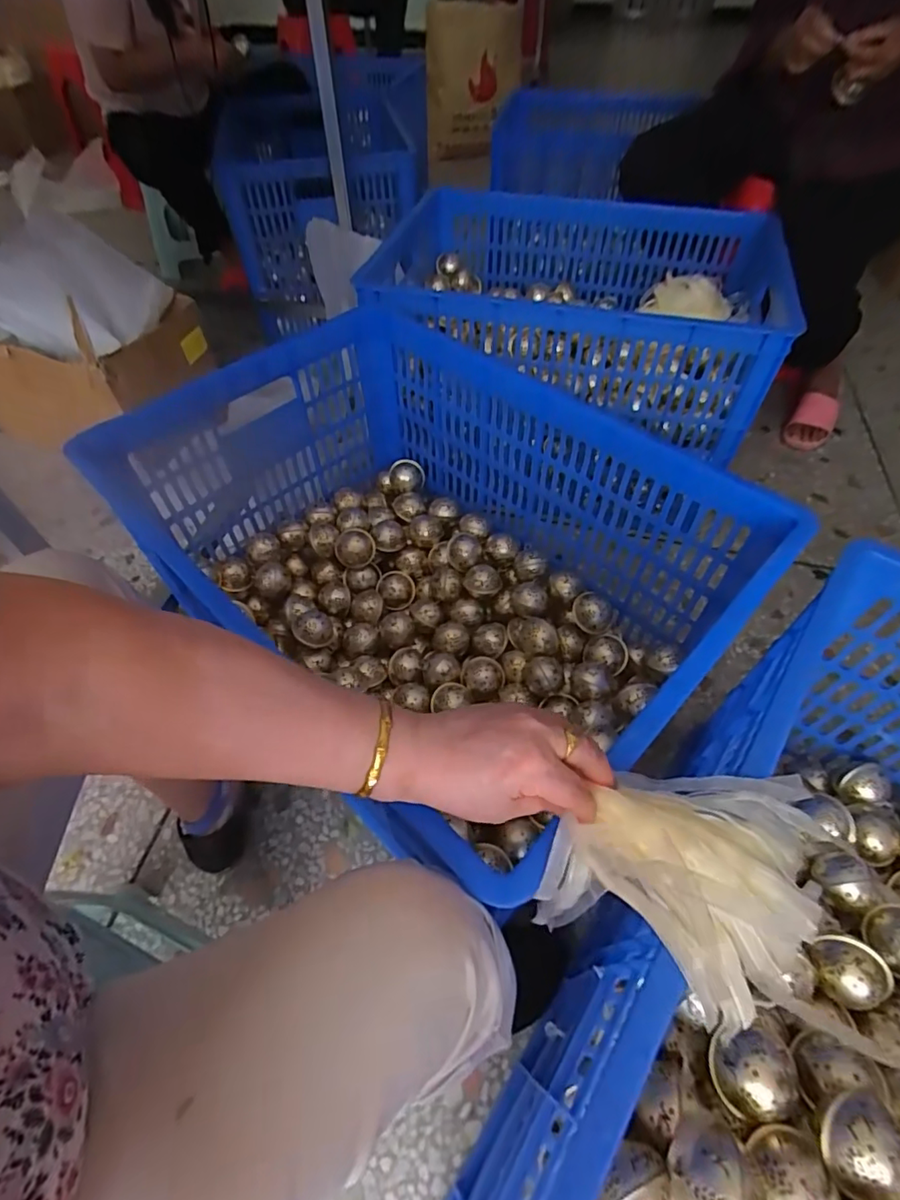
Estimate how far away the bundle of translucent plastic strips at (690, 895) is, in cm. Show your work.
Edges: (536, 912), (818, 912)
Real size ≈ 17.7 cm
Size in the image = 818 - 536 = 282 px
Focal length ≈ 540 px
Distance from the camera = focal length × real size / size in the image = 540 × 17.7 / 282 = 33.9 cm
